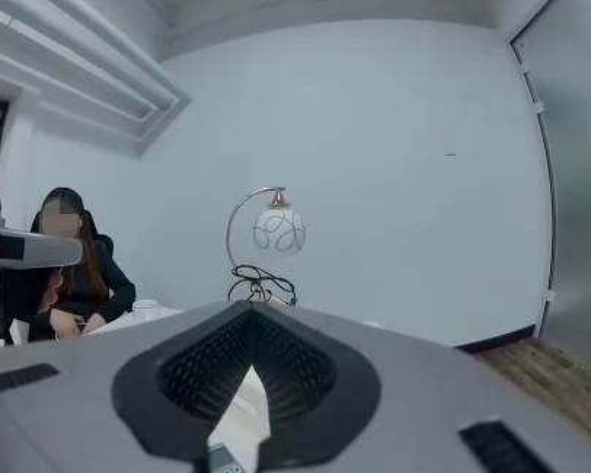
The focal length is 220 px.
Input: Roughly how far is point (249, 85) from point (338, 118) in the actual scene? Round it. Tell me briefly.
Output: Straight line: 0.7 meters.
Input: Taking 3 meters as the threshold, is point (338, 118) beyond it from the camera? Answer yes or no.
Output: no
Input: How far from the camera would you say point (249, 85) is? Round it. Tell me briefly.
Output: It's 1.3 meters away.
